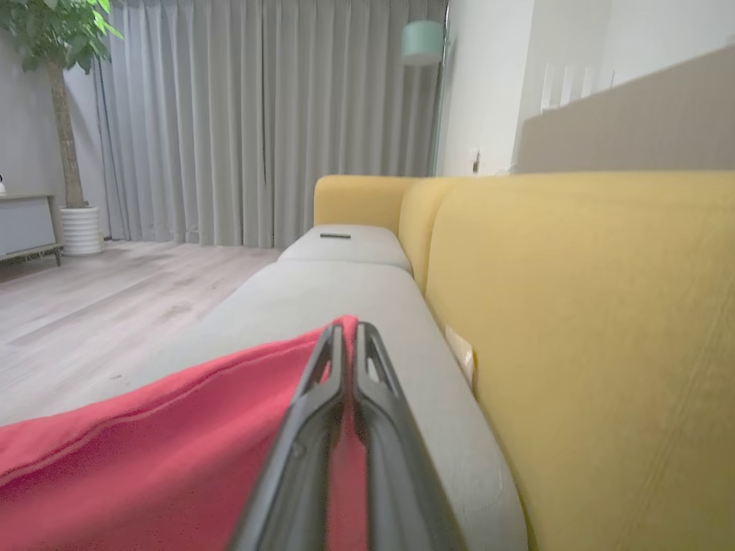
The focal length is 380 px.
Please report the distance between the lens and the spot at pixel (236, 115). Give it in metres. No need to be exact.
3.34 metres

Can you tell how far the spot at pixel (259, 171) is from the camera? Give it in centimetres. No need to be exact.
344 centimetres

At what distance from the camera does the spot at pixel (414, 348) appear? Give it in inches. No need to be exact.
27 inches

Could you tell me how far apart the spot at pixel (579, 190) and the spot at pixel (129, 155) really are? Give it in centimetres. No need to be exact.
393 centimetres

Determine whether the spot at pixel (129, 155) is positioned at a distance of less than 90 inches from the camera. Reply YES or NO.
NO

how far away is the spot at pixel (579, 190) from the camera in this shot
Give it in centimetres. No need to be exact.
52 centimetres

